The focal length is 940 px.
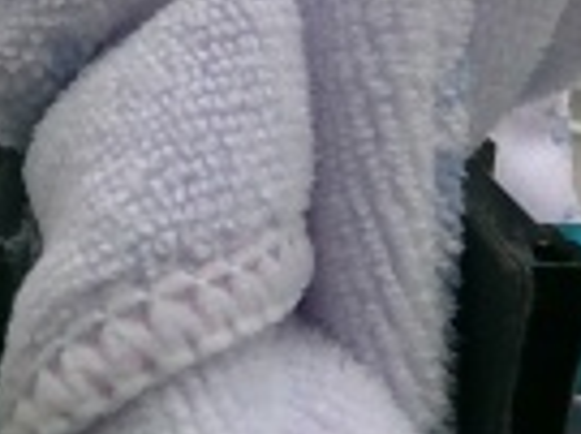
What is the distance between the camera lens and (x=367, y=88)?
0.074m

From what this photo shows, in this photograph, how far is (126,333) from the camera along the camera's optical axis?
0.064 meters

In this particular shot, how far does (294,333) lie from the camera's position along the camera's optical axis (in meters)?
0.074

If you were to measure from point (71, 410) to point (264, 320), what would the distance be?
15 millimetres

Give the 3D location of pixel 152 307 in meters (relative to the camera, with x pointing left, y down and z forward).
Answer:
(0.010, 0.006, 0.065)

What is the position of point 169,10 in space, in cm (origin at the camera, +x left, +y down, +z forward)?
(0.9, -1.6, 7.1)

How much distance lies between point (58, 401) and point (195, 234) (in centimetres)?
1.5

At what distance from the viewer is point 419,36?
0.075 metres

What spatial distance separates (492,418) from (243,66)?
0.120 feet

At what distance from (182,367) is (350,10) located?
31mm

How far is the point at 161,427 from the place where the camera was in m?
0.064

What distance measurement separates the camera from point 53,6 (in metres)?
0.072

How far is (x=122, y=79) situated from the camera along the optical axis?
0.228 feet

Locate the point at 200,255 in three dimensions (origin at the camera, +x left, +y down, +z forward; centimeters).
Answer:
(0.6, 0.3, 6.6)

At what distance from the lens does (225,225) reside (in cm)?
6.7

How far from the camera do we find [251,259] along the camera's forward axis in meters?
0.068

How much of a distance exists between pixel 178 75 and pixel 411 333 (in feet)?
0.092
